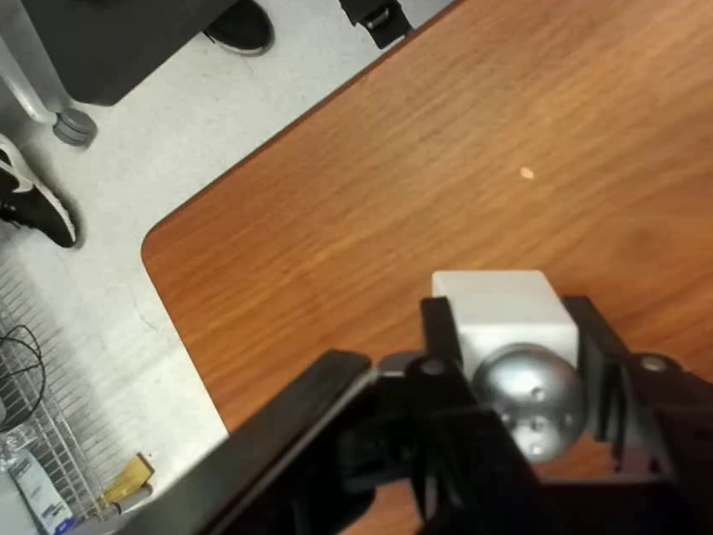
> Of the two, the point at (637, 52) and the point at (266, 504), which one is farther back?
The point at (637, 52), by depth.
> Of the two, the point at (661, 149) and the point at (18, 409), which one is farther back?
The point at (18, 409), by depth.
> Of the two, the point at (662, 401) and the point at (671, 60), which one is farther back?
The point at (671, 60), by depth.
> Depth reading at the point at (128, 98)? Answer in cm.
The depth is 119.0 centimetres.
